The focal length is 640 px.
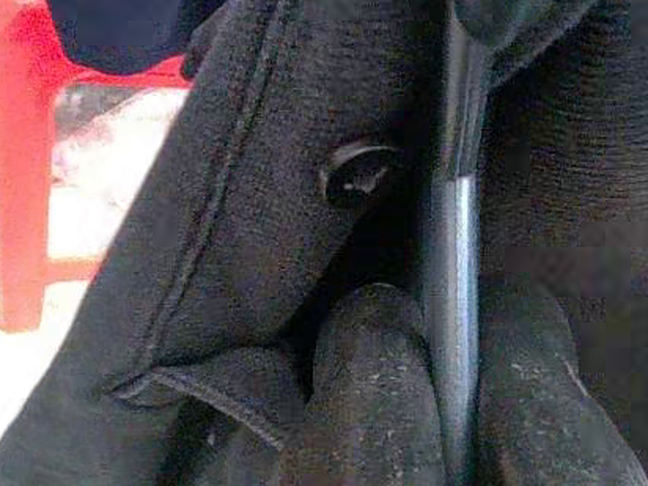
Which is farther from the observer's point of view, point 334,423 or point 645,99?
point 645,99

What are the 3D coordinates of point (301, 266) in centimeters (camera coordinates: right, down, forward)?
(-0.3, 0.4, 9.2)

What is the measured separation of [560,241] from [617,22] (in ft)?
0.112

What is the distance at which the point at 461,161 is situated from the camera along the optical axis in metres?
0.070

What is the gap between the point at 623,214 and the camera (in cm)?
9.0

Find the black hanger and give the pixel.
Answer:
[453, 208]

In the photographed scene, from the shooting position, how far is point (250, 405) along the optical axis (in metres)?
0.095

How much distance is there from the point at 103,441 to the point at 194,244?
0.053 meters

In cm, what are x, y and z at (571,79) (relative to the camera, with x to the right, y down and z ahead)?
(3.3, -2.2, 8.3)

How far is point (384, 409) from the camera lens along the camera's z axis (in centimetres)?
5.9

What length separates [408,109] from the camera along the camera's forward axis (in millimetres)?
78

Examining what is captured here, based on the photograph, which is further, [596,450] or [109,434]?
[109,434]

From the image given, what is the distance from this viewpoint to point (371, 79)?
0.247 ft

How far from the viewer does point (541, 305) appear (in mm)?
77

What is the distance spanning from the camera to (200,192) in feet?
0.270

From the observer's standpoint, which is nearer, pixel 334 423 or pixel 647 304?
pixel 334 423

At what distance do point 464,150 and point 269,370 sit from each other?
0.048m
